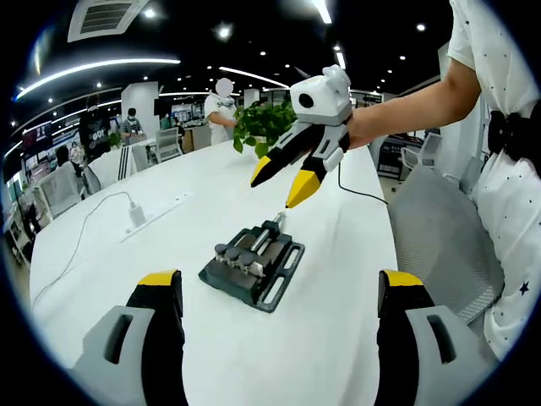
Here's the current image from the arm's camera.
### Give me the depth of the point at [211, 257]. Tell me briefly.
About 30 centimeters from the camera.

### Give me the depth of the point at [386, 282]. Tell me briefly.
About 8 centimeters from the camera.

### Give me the depth of the point at [403, 241]. Tell me briefly.
About 31 centimeters from the camera.

### Give me the depth of the point at [352, 129]. Tell me briefly.
About 23 centimeters from the camera.

### Give me the depth of the point at [205, 141]. Tell me briefly.
About 437 centimeters from the camera.

### Give me the depth of the point at [383, 178]. Tell me briefly.
About 258 centimeters from the camera.

